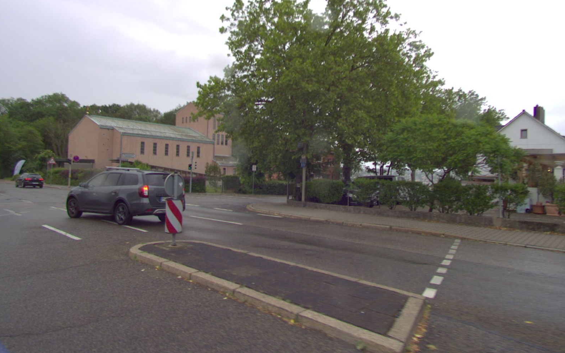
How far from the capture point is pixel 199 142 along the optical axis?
73855 mm

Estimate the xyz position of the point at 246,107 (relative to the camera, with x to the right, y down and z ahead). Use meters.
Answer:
(-1.77, -3.34, 17.46)

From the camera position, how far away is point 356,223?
12.4m

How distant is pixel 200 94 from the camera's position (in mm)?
17135

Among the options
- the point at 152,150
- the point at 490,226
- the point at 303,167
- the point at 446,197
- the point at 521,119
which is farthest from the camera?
the point at 152,150

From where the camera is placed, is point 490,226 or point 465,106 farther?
point 465,106

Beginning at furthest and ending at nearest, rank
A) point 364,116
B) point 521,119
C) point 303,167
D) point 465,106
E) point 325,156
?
point 465,106, point 521,119, point 325,156, point 303,167, point 364,116

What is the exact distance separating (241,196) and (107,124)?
3920 cm

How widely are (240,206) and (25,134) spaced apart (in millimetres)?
71139

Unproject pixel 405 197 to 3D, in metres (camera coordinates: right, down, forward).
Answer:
(4.64, 0.76, 13.75)

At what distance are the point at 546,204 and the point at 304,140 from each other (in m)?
10.2

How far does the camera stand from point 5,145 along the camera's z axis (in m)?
68.6

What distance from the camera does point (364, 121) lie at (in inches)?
644

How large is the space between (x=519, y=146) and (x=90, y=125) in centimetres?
6743

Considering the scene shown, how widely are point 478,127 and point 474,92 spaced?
49.2 m

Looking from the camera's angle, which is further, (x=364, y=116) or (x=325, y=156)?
(x=325, y=156)

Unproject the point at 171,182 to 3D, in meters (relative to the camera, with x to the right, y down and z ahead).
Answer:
(-3.23, 0.18, 10.23)

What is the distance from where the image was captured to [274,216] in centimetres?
1413

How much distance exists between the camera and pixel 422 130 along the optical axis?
1480 cm

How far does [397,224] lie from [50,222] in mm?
10450

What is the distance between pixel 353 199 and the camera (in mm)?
15339

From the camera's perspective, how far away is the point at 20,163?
64.2 meters
